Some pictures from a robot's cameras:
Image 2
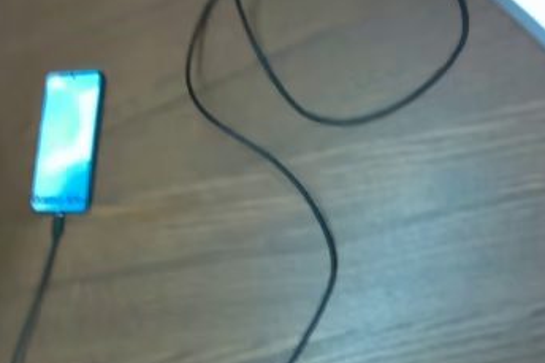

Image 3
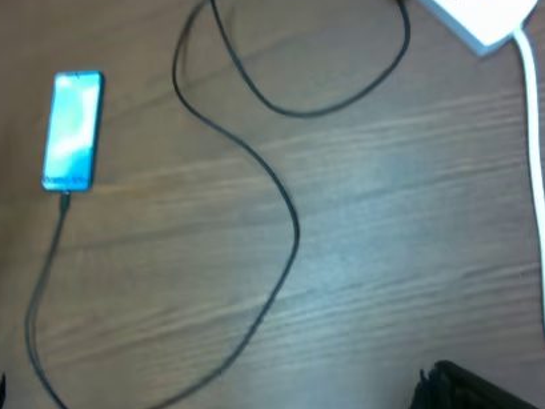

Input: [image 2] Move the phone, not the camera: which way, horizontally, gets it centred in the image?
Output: right
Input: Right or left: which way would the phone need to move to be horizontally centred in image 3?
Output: right
